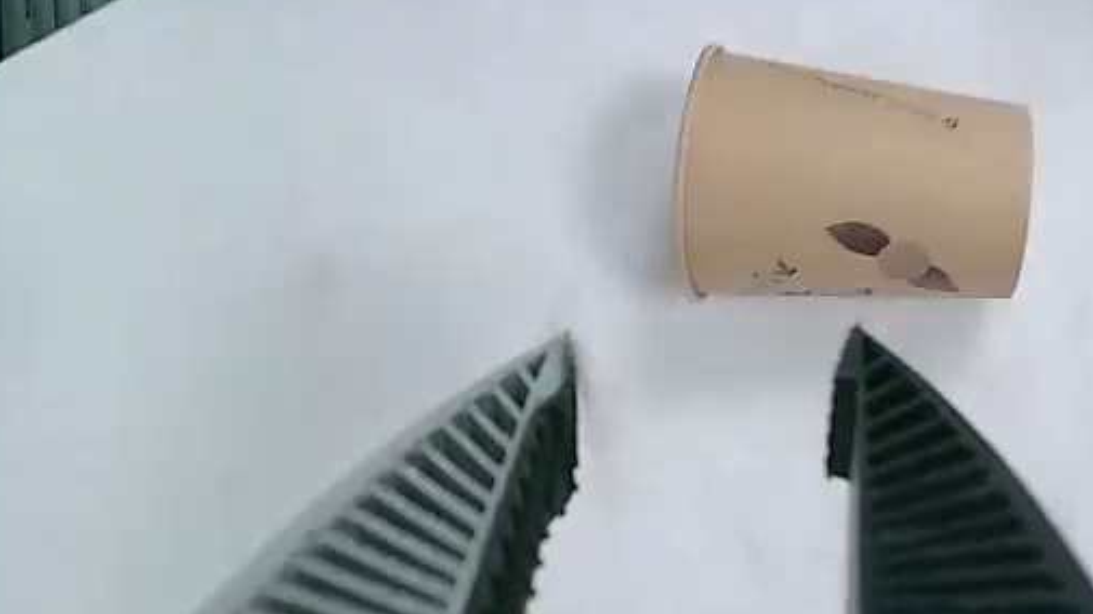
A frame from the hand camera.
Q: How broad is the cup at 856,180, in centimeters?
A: 5.4 centimeters
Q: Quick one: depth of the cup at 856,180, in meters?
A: 0.225 meters
